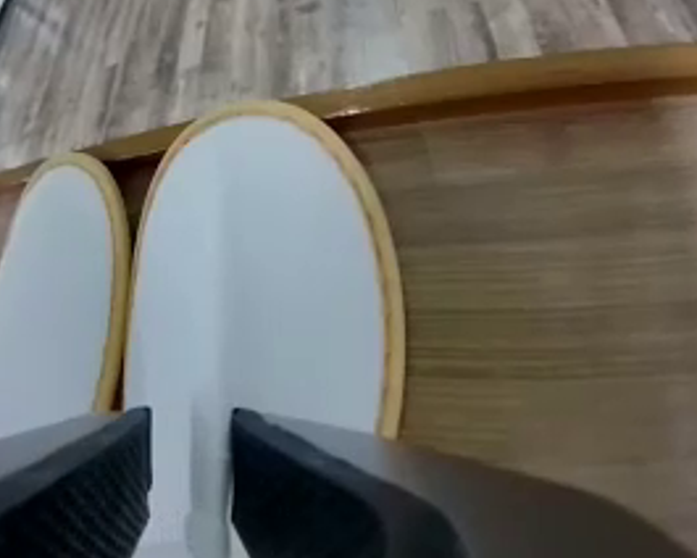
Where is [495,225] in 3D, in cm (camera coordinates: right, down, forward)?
(4.8, -1.6, 13.4)

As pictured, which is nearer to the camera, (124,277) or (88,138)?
(124,277)

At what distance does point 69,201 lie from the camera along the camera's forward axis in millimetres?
152

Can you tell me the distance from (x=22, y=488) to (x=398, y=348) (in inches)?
4.13

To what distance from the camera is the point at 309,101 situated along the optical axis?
143mm

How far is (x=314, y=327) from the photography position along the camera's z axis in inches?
4.83

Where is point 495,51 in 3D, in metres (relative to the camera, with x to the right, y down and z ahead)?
(0.358, -0.480, 0.845)

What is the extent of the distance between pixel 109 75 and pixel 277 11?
0.706m

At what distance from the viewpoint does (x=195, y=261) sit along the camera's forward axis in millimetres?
122

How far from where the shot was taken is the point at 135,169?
0.164m

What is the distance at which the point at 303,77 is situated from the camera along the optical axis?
3.125 feet

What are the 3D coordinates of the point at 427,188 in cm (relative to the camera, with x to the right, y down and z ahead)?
(2.7, -3.0, 14.0)

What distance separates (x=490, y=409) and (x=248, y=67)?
1.119 metres

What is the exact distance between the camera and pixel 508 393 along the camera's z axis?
0.126 metres

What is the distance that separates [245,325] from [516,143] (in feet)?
0.350

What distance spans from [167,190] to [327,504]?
107mm

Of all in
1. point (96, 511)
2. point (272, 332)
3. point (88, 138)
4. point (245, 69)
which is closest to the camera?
point (96, 511)

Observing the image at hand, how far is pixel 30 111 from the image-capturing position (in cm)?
128.2

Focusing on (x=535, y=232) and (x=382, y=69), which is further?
(x=382, y=69)

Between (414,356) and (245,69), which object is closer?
(414,356)

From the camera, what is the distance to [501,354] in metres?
0.128

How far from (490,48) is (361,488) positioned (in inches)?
39.23

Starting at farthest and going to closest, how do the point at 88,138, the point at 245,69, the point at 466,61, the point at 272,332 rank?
the point at 88,138 > the point at 245,69 > the point at 466,61 > the point at 272,332
